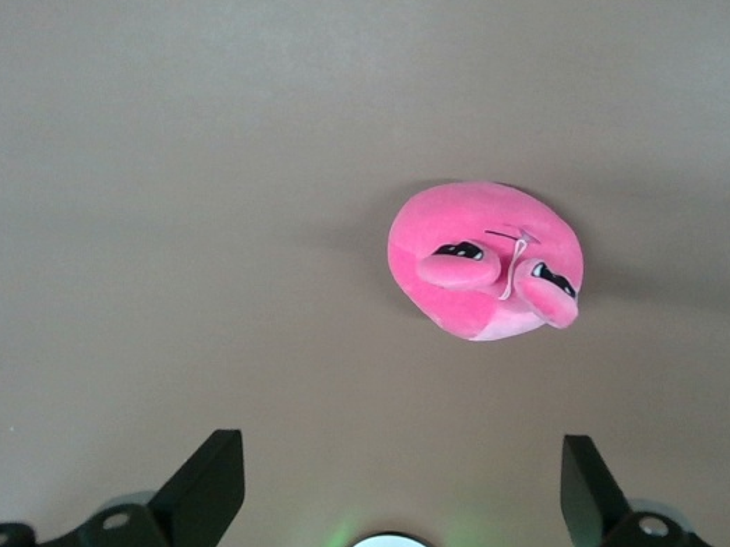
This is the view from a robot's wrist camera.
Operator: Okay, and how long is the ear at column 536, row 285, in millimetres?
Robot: 59mm
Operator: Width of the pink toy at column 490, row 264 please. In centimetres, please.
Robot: 17.9cm
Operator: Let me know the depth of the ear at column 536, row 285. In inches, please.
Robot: 16.0in
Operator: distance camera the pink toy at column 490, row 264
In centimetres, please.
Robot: 40.1cm
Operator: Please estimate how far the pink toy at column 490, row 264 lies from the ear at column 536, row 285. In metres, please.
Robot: 0.039m
